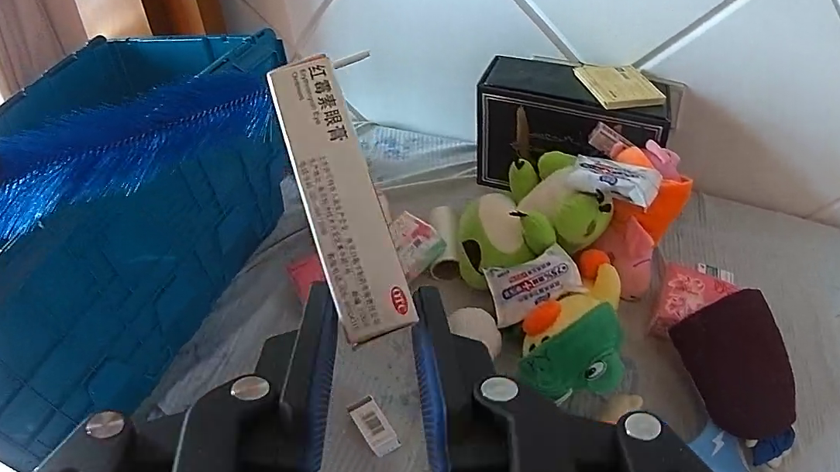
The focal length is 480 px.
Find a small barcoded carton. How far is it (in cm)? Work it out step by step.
Position in the image: (359, 259)
Endpoints: (305, 210), (373, 187)
Apparent size = sqrt((373 - 305)^2 + (210 - 187)^2) = 72 px
Real size ≈ 1.7 cm
Distance = focal length * real size / apparent size = 480 * 1.7 / 72 = 11.3 cm
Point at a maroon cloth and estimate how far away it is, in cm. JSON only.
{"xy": [729, 346], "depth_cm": 39.2}
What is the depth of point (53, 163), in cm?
21.6
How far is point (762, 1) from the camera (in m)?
0.469
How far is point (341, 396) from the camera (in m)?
0.516
